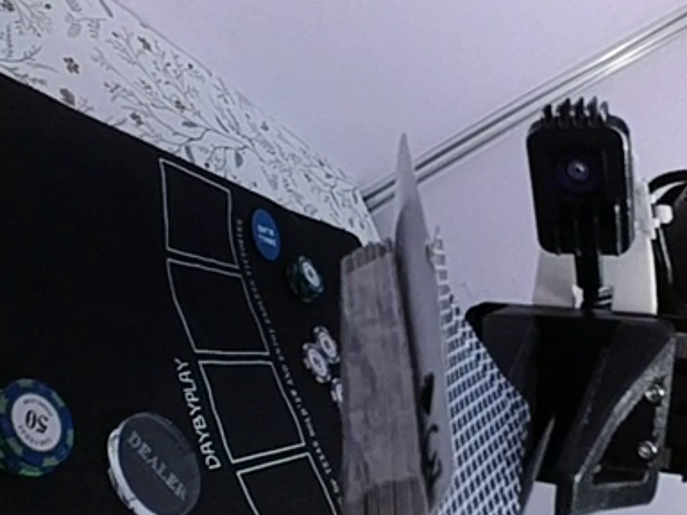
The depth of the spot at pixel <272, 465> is 0.403 m.
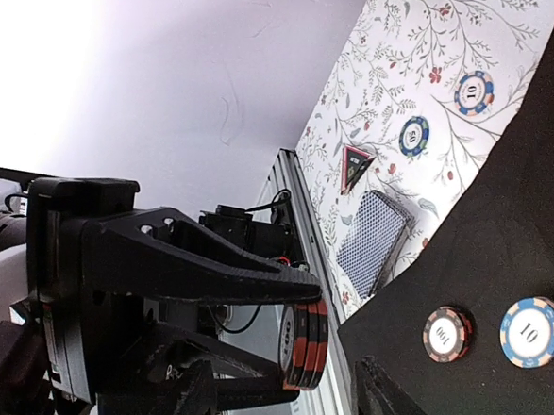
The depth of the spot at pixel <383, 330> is 0.258 m.
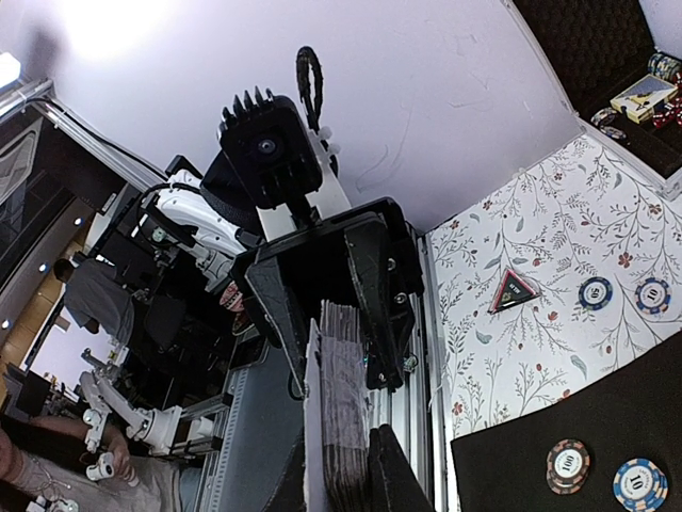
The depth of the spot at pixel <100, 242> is 3.393 m.
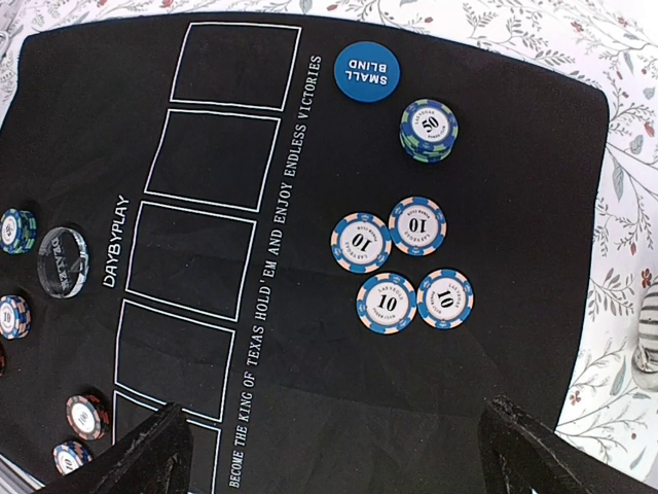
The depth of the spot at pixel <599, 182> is 0.230 m.
